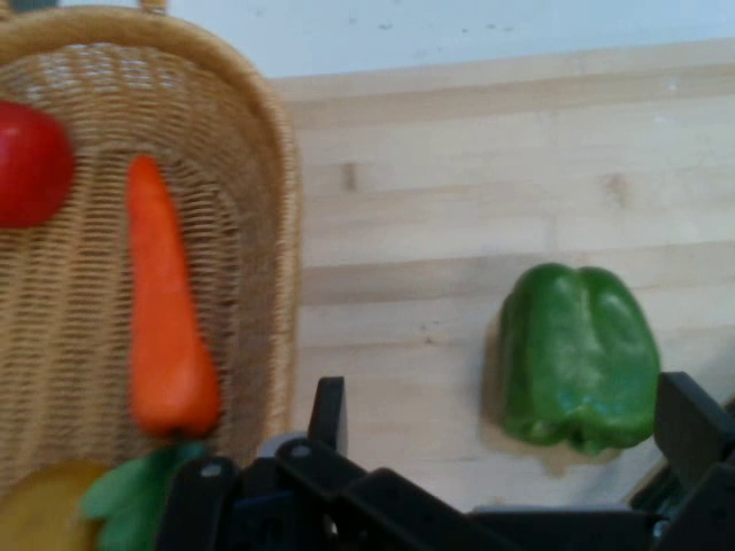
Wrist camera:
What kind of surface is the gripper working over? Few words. Light wooden surface
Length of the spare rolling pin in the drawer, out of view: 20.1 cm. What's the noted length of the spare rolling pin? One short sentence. The spare rolling pin is 20.1 cm long.
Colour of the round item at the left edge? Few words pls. Red
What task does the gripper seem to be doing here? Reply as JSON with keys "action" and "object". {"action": "pick up", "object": "green bell pepper"}
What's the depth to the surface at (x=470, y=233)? 400 mm
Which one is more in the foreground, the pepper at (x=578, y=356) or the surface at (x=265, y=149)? the pepper at (x=578, y=356)
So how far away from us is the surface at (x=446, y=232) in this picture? 402 mm
